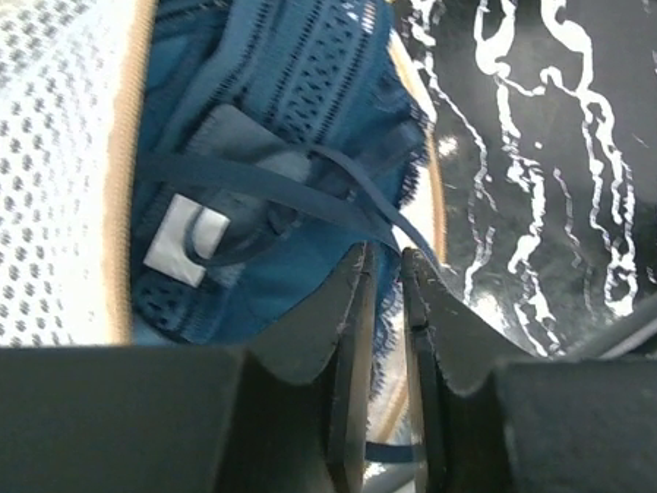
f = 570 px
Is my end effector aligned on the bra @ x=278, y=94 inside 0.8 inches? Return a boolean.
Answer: False
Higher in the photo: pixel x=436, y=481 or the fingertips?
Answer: The fingertips.
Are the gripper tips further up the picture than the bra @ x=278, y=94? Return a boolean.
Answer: False.
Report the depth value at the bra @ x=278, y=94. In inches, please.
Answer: 6.1 inches.
